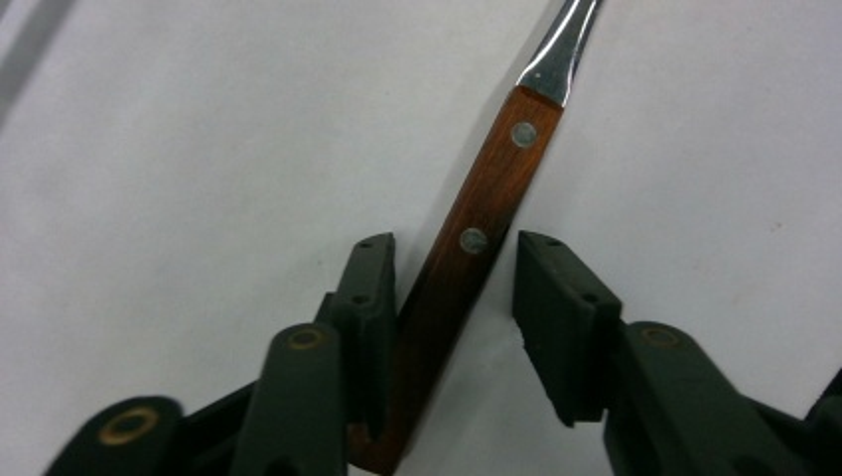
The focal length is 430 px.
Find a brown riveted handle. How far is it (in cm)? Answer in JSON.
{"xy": [453, 272], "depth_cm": 9.0}
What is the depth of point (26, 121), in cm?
10.7
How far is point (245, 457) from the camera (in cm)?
4.4
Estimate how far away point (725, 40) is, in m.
0.106
